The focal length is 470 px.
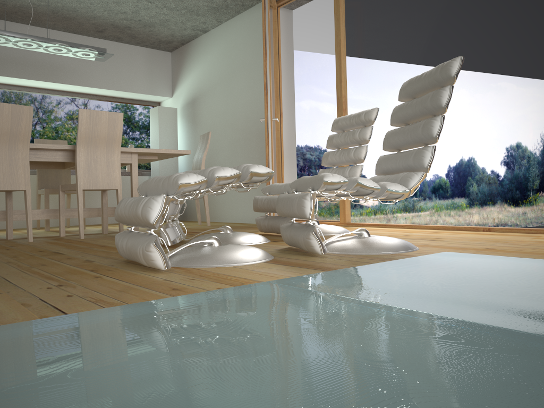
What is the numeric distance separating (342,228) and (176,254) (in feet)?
5.91

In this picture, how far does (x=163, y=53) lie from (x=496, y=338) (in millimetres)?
6627

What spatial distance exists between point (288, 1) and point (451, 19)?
6.77 feet

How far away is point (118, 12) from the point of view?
5382 mm

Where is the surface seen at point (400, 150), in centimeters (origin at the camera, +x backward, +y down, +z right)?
(-271, -23, 74)

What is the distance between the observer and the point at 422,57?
150 inches

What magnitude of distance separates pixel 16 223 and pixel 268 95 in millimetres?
3459

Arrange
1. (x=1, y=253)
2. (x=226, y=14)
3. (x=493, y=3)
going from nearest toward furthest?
(x=1, y=253), (x=493, y=3), (x=226, y=14)

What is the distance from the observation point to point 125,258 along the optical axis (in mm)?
2115

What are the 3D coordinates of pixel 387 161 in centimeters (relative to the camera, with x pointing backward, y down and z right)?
(-264, -16, 65)

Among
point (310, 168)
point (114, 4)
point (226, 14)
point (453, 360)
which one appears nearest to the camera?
point (453, 360)

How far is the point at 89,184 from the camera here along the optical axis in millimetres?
3751

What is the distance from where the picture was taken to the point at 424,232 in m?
3.48

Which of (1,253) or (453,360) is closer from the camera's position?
(453,360)

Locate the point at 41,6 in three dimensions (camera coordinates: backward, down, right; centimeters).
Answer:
(-517, -201, -253)

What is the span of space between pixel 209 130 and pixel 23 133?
109 inches

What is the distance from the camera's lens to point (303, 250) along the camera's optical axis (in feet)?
8.15

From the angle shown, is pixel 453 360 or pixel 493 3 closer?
pixel 453 360

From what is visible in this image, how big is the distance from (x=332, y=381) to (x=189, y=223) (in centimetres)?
506

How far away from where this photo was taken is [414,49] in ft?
12.7

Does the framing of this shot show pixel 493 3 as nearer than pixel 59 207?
Yes

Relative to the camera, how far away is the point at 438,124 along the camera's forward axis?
7.61 feet

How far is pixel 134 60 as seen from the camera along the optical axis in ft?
21.4
